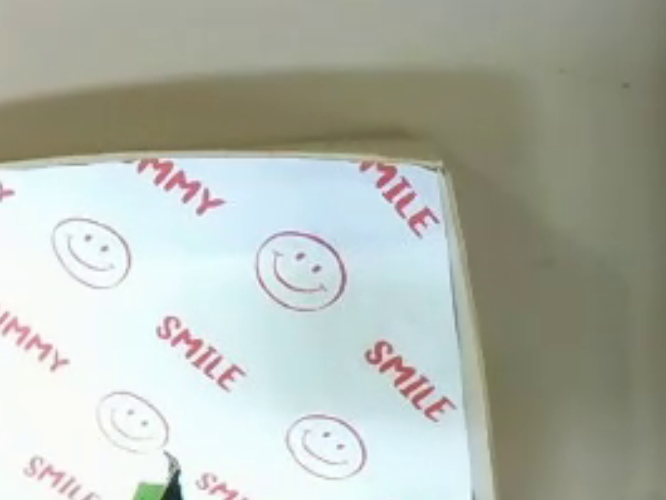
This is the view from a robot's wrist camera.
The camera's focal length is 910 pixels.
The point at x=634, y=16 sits 132 millimeters from the camera.
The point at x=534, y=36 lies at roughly 139 millimeters from the camera.
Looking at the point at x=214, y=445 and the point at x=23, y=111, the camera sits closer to the point at x=23, y=111.
